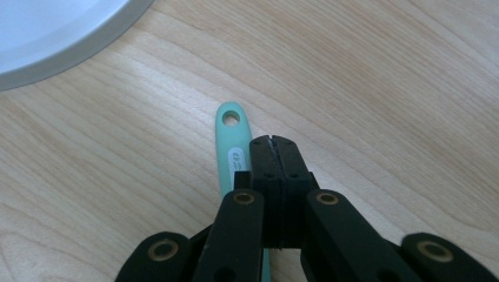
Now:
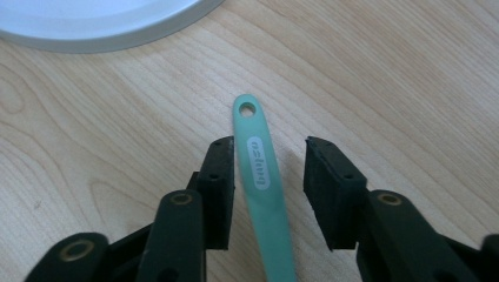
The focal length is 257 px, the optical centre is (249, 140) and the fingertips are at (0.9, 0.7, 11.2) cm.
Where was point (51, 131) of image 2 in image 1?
out of view
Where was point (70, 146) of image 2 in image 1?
out of view
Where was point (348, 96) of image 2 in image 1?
[275, 105]
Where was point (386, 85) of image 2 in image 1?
[314, 88]
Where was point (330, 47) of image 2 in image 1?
[251, 55]
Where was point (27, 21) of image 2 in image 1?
out of view
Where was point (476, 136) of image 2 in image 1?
[412, 131]
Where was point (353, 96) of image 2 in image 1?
[280, 104]
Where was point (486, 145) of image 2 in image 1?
[423, 139]
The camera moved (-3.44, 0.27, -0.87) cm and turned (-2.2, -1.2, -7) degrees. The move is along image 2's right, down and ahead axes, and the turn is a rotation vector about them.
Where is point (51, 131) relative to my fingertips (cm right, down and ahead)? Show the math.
In image 1: out of view, so can't triangulate
Estimated depth ≈ 12.6 cm
Right of the camera = (x - centre x) · depth / focal length = (51 - 249) · 12.6 / 257 = -9.7 cm
Down from the camera = (y - centre y) · depth / focal length = (131 - 140) · 12.6 / 257 = -0.4 cm
Offset = (right, down, depth) - fingertips = (-9.7, -0.4, 12.6) - (0.9, 0.7, 11.2) = (-10.6, -1.1, 1.4) cm
Between the fingers? no
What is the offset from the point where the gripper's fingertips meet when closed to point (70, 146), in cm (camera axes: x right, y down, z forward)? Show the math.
In image 1: out of view, so can't triangulate
Estimated depth ≈ 12.5 cm
Right of the camera = (x - centre x) · depth / focal length = (70 - 249) · 12.5 / 257 = -8.7 cm
Down from the camera = (y - centre y) · depth / focal length = (146 - 140) · 12.5 / 257 = 0.3 cm
Offset = (right, down, depth) - fingertips = (-8.7, 0.3, 12.5) - (0.9, 0.7, 11.2) = (-9.6, -0.4, 1.3) cm
Between the fingers? no
